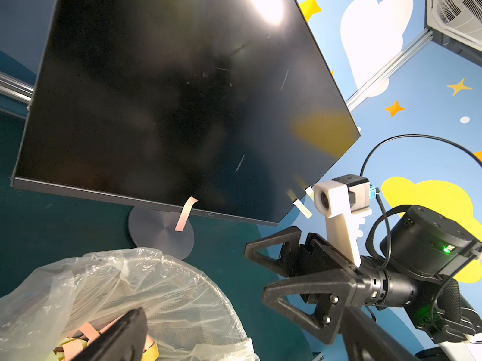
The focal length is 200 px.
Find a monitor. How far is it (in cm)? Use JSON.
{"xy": [187, 99], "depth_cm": 26.7}
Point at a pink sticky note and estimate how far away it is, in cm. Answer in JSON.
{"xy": [192, 201], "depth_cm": 40.1}
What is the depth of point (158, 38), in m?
0.210
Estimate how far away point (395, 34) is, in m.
0.688
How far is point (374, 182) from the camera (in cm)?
75.4
